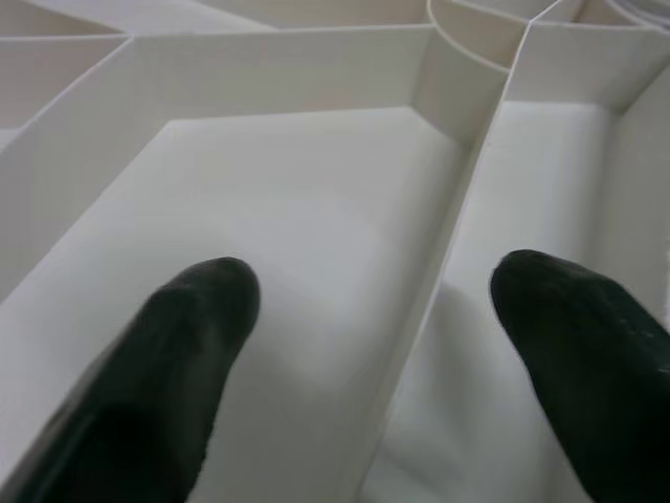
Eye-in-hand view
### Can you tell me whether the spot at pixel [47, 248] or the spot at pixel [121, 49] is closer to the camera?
The spot at pixel [47, 248]

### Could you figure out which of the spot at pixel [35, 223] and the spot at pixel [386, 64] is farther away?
The spot at pixel [386, 64]

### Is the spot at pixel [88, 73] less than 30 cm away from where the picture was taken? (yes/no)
Yes

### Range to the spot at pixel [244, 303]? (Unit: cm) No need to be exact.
About 9 cm

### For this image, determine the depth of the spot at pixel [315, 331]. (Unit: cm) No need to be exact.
About 12 cm

